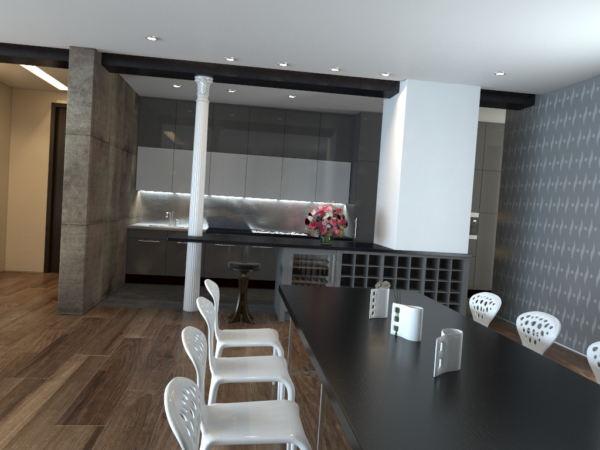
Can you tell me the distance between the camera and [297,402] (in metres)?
3.73

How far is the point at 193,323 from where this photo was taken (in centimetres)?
587

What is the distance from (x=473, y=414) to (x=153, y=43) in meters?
4.93

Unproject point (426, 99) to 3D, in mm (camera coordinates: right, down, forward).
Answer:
(1525, -1511, 6276)

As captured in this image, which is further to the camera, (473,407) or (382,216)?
(382,216)

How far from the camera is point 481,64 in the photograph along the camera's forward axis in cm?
542

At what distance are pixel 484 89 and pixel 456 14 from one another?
9.09ft

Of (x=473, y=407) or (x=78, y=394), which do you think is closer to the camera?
(x=473, y=407)

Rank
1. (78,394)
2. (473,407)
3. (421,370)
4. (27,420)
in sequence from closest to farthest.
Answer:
(473,407) → (421,370) → (27,420) → (78,394)

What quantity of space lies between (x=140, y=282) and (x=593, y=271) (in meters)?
6.25

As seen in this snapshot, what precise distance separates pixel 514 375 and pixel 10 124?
8.66m

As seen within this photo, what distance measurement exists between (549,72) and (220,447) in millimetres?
5014

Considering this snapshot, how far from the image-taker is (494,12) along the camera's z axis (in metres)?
4.01

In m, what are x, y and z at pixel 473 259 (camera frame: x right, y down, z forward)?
(2.94, 0.59, 8.83)

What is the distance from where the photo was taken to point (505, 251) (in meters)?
7.24

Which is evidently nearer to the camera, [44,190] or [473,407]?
[473,407]

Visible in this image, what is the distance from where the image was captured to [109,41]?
5.48 metres

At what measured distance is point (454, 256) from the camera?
641cm

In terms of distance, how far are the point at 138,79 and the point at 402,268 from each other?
14.6 ft

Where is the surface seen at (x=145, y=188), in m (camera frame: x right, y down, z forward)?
(-2.53, -0.60, 8.52)

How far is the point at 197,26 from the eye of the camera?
480 centimetres

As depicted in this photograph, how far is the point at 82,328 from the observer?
17.5 ft

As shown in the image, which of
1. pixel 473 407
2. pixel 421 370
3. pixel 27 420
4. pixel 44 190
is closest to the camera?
pixel 473 407
